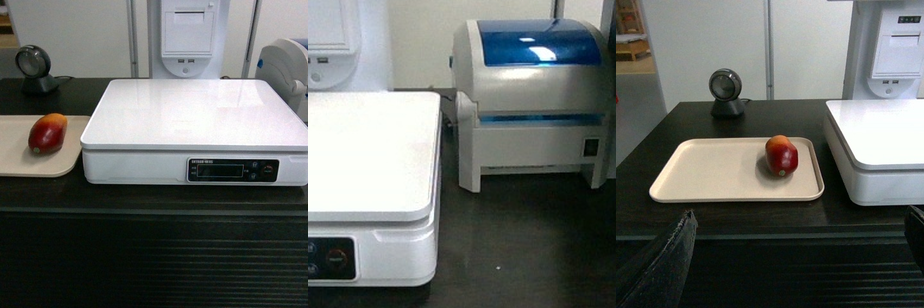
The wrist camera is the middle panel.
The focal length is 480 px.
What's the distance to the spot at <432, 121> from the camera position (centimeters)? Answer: Roughly 53.0 centimeters.
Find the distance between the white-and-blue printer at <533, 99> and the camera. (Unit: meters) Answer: Roughly 0.513 meters.
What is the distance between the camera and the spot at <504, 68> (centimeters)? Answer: Roughly 51.0 centimeters.
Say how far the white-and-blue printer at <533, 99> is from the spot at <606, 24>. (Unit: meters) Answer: Roughly 0.122 meters.
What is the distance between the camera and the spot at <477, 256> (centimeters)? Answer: Roughly 45.6 centimeters.
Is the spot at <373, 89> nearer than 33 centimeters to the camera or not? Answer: No.
